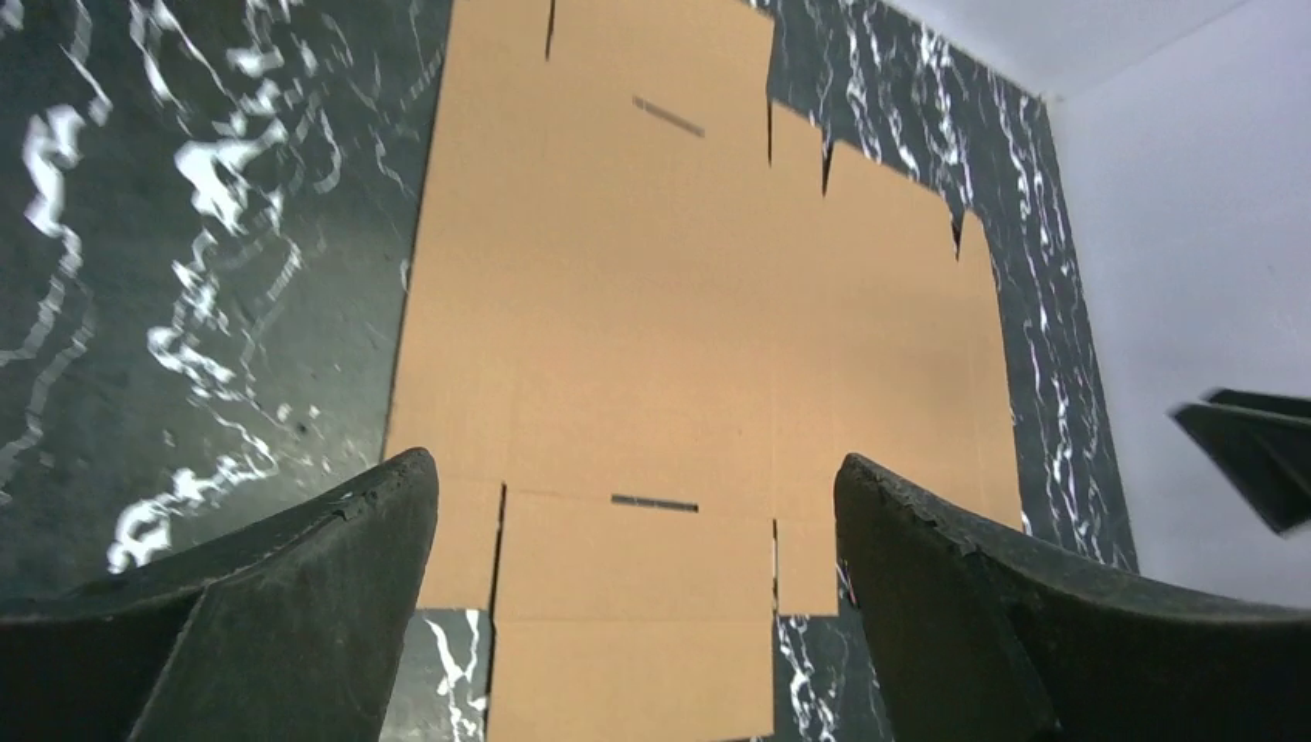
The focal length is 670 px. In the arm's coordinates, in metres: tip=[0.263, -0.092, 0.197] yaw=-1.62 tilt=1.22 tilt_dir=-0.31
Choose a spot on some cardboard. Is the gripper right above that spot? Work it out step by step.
Cardboard: at (694, 325)
Where the gripper would land: (393, 504)
Gap right in the image ≈ 0.172 m
Gap up in the image ≈ 0.118 m
Image right, in the arm's axes = (cos(yaw), sin(yaw)) = (cos(-1.62), sin(-1.62)) = (-0.049, -0.999)
Image up, in the arm's axes = (-sin(yaw), cos(yaw)) = (0.999, -0.049)
Move = gap right × image right + gap up × image up = 0.172 × (-0.049, -0.999) + 0.118 × (0.999, -0.049) = (0.109, -0.178) m
Goal = tip + move = (0.263, -0.092) + (0.109, -0.178) = (0.372, -0.270) m
Length of the move = √(0.109² + (-0.178)²) = 0.209 m
Lined up (within 0.02 m)? 0.209 ≥ 0.02, so no
